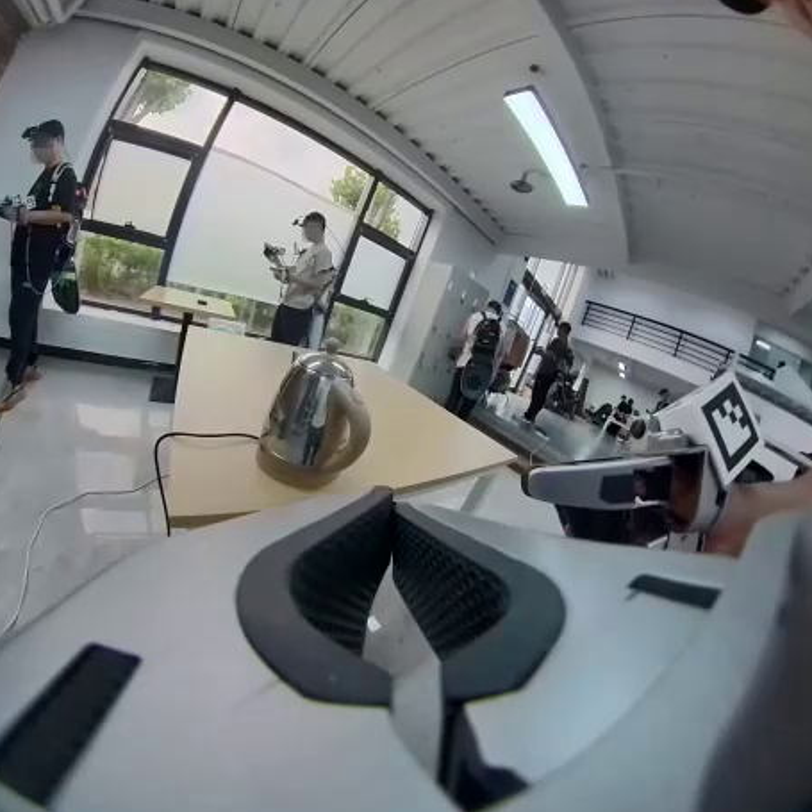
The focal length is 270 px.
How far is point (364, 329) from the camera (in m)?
3.362
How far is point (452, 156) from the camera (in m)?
2.279
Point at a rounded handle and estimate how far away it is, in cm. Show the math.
Pixel: (356, 409)
Opposite edges: (344, 468), (353, 390)
Size in pixels = √((353 - 344)² + (468 - 390)²) = 79 px
Physical size ≈ 11.6 cm
Depth = focal length · physical size / size in pixels = 270 · 11.6 / 79 = 39.6 cm
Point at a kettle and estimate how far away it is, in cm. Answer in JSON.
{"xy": [314, 432], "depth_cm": 40.8}
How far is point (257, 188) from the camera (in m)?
2.032
